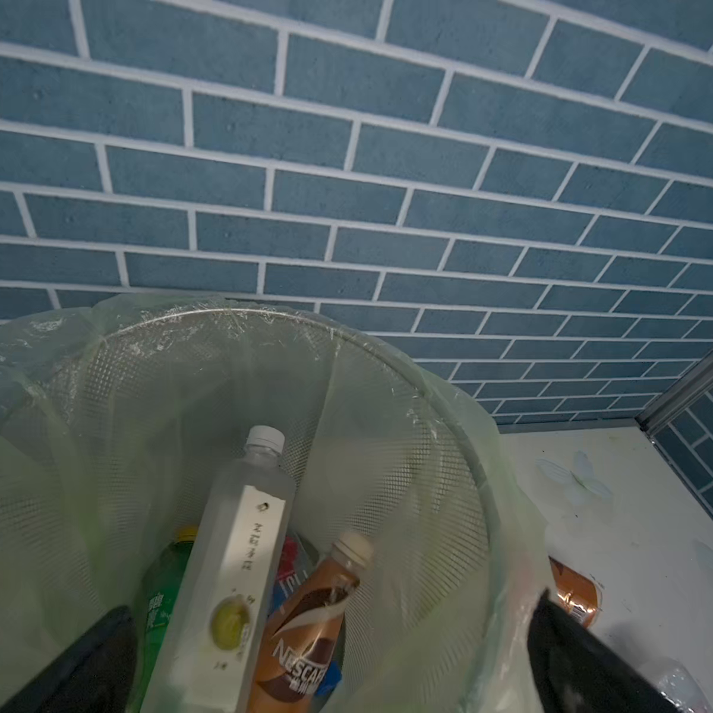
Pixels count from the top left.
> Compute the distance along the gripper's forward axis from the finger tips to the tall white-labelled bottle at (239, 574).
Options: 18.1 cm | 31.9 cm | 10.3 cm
10.3 cm
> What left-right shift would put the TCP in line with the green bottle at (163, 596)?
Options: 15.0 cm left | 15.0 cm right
15.0 cm left
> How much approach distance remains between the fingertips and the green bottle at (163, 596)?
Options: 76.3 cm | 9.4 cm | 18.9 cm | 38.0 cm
18.9 cm
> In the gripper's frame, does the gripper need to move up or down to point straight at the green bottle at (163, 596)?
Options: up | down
down
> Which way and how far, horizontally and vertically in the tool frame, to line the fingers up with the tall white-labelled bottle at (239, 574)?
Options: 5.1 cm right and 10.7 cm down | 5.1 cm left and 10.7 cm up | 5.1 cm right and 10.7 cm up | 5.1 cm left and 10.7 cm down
5.1 cm left and 10.7 cm down
